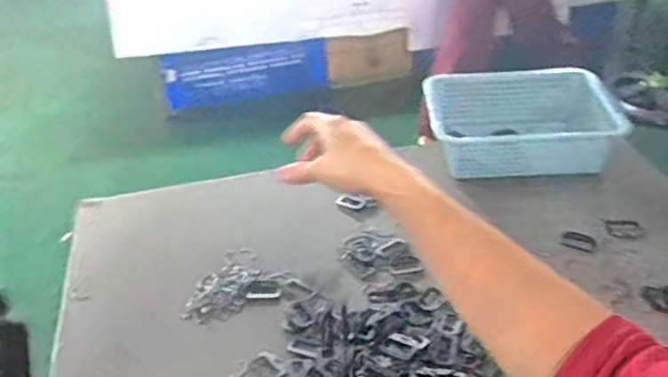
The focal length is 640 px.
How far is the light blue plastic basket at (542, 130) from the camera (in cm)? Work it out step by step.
Opposite edges: (432, 133), (633, 125)
Real size ≈ 43.1 cm
Size in the image = sqrt((633 - 432)^2 + (133 - 125)^2) = 201 px
Distance from the camera = focal length * real size / size in the image = 640 * 43.1 / 201 = 137.2 cm
